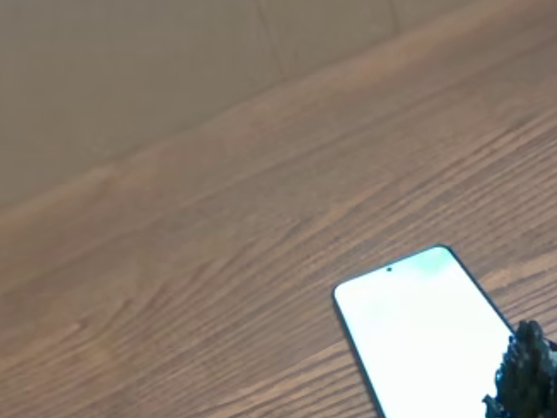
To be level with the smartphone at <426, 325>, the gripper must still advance 16 cm.
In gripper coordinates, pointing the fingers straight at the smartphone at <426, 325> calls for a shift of 10 cm right and 13 cm down.
